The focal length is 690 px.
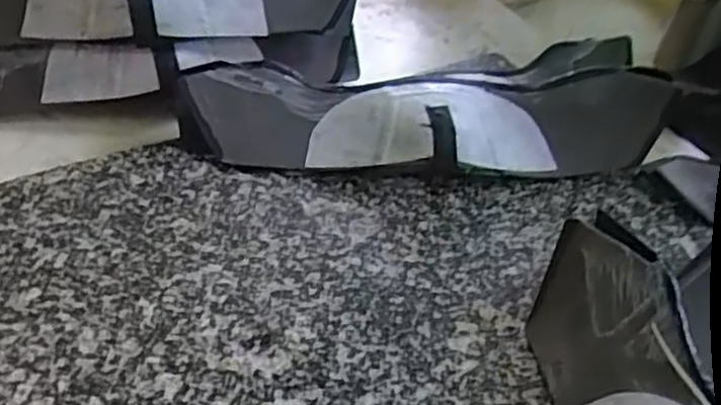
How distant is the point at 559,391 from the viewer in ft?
1.066

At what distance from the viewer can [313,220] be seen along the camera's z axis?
1.291 feet

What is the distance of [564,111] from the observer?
438mm

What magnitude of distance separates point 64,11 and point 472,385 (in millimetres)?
334

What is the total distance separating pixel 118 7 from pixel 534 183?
27.5 cm

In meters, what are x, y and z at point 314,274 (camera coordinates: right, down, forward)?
(-0.024, 0.038, 0.365)

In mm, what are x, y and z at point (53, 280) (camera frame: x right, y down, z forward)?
(-154, 39, 347)

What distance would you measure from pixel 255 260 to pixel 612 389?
0.185m

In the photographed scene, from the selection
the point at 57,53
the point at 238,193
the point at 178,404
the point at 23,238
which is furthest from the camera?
the point at 57,53

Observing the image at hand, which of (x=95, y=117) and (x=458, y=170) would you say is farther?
(x=95, y=117)

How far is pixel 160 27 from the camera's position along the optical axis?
42.5 centimetres

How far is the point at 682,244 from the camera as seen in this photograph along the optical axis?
407 millimetres

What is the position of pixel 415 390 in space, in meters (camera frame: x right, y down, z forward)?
(0.026, 0.087, 0.322)

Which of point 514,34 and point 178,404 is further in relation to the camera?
point 514,34

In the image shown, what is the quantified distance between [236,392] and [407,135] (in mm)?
176

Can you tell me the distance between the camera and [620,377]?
30.8 cm

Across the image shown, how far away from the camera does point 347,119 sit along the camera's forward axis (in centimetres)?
42.4

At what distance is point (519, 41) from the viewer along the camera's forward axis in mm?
587

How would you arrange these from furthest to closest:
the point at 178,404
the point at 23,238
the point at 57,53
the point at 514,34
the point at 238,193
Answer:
the point at 514,34 > the point at 57,53 > the point at 238,193 > the point at 23,238 > the point at 178,404

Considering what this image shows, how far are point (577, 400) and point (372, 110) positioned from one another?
201 mm

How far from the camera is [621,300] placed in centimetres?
31.8

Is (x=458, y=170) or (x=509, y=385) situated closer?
(x=509, y=385)

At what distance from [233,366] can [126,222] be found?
111 millimetres
